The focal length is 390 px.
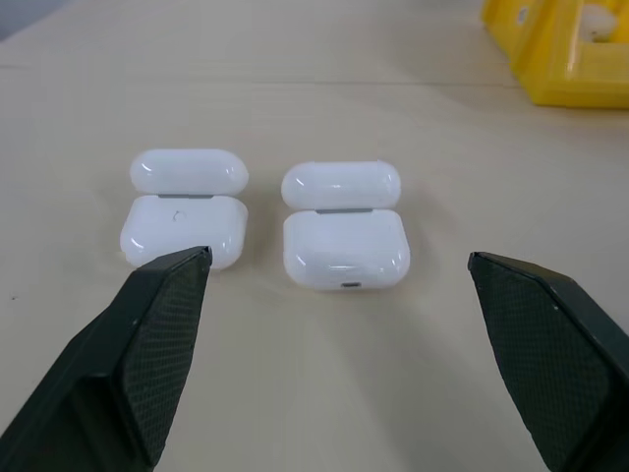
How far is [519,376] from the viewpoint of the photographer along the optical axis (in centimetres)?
7.8

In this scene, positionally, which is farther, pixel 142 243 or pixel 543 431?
pixel 142 243

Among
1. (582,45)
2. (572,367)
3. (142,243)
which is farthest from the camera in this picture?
(582,45)

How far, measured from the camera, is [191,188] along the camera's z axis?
0.617 ft

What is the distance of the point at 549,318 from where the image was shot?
0.069m

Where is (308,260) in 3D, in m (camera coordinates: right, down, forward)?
(-0.002, 0.009, 0.159)

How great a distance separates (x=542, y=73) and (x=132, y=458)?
11.89 inches

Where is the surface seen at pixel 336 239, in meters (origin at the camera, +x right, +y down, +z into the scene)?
(0.009, 0.001, 0.164)

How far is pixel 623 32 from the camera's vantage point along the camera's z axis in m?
0.306

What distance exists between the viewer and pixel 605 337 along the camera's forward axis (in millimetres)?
60

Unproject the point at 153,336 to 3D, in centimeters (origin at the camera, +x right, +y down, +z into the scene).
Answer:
(-2.7, 1.7, 6.6)

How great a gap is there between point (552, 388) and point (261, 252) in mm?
138

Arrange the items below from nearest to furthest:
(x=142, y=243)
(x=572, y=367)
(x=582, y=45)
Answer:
1. (x=572, y=367)
2. (x=142, y=243)
3. (x=582, y=45)

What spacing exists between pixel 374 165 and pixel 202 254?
0.112 m

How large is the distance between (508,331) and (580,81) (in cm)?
24.1

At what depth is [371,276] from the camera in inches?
6.22

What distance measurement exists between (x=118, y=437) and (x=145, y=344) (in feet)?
0.050

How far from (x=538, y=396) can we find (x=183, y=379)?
0.070 meters

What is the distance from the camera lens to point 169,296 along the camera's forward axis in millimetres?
73

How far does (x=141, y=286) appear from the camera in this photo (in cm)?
7.1

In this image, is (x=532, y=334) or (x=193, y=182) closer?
(x=532, y=334)

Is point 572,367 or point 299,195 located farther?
point 299,195

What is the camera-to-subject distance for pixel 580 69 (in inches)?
9.50
